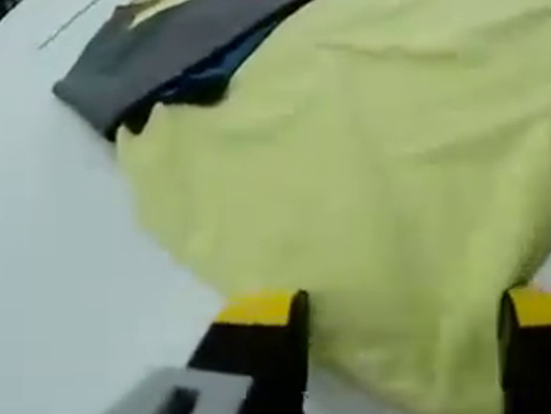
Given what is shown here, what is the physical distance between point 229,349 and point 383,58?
0.17 m

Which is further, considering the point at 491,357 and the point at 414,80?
the point at 414,80

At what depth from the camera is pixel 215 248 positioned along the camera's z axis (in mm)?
159

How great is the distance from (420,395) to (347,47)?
0.19 meters

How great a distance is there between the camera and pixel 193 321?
0.478 feet

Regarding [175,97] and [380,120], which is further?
[175,97]

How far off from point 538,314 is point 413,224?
0.06m

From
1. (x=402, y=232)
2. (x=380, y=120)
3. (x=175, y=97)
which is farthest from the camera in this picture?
(x=175, y=97)

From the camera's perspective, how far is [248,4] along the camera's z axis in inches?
10.14

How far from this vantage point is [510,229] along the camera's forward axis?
121 millimetres

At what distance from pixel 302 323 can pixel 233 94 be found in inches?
5.63

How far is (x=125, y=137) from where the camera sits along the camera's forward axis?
8.11 inches

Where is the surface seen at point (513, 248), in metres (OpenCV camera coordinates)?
(0.088, 0.019, 0.117)

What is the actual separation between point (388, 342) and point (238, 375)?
0.198 feet

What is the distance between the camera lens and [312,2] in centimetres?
24.2

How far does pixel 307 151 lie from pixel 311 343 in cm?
8.7

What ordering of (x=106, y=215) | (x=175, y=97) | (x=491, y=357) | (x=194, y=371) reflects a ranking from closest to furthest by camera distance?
(x=194, y=371)
(x=491, y=357)
(x=106, y=215)
(x=175, y=97)

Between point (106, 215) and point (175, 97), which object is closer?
point (106, 215)

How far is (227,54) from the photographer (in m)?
0.23

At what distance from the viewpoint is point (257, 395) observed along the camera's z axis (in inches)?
3.00

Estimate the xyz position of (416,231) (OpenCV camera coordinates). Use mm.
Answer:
(54, 10, 134)

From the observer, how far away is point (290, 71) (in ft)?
0.67

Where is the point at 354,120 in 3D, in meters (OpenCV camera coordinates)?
(0.038, -0.042, 0.171)
